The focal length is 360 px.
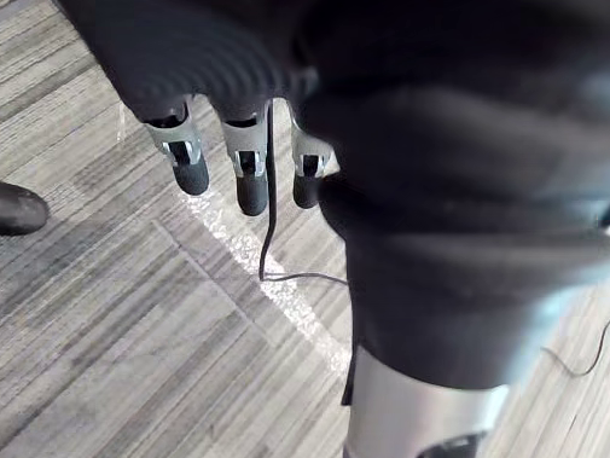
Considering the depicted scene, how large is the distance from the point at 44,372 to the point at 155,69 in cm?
58.7

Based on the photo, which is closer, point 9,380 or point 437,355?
point 437,355

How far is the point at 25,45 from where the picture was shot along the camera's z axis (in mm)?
534

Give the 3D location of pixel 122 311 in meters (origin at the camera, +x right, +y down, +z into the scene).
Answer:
(-0.277, 0.126, 0.546)

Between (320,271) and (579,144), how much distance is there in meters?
0.674

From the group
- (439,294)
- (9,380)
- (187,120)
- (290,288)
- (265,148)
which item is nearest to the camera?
(439,294)

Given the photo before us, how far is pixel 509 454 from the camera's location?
3.186ft

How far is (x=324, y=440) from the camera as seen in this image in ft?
2.260

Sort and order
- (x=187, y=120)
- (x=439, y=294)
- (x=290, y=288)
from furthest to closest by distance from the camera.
1. (x=290, y=288)
2. (x=187, y=120)
3. (x=439, y=294)

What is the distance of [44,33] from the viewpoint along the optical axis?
1.786ft

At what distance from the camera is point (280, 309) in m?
0.666

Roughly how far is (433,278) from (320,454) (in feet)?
2.499

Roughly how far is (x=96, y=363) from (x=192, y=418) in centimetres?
17.6

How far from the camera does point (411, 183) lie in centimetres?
5.2

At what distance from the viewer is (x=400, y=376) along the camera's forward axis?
0.210 ft

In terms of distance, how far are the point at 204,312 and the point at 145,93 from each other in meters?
0.560

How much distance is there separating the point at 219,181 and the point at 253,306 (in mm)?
226

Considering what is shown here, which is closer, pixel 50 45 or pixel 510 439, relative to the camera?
pixel 50 45

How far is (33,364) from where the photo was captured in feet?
1.611

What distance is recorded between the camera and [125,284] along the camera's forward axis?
0.552m

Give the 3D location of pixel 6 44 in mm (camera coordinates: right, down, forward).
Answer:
(-421, -260, 523)

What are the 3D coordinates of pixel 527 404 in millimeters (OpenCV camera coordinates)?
(632, 499, 1020)

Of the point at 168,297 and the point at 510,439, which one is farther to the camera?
the point at 510,439
